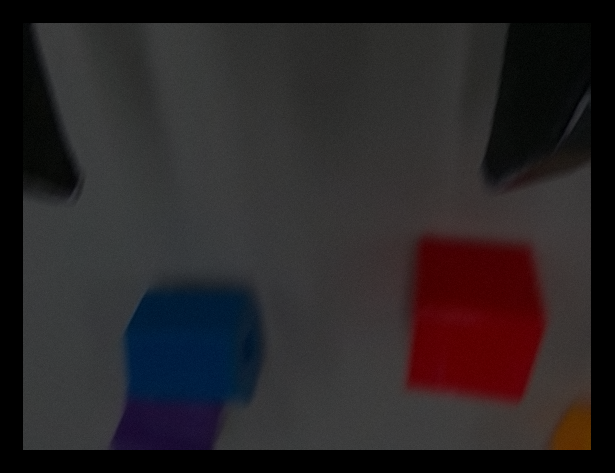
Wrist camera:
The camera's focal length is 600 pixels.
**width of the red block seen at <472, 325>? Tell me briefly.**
For the red block seen at <472, 325>, the width is 2.9cm.

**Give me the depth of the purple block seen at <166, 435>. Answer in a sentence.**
The purple block seen at <166, 435> is at a depth of 18.7cm.

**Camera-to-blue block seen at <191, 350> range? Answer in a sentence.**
Measured from the camera, the blue block seen at <191, 350> is 16.2cm away.

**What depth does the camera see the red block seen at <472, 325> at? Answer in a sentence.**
From the viewpoint of this photo, the red block seen at <472, 325> is 13.6cm away.

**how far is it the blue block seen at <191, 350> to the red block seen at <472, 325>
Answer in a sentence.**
Between the blue block seen at <191, 350> and the red block seen at <472, 325>, the distance is 7.6cm.

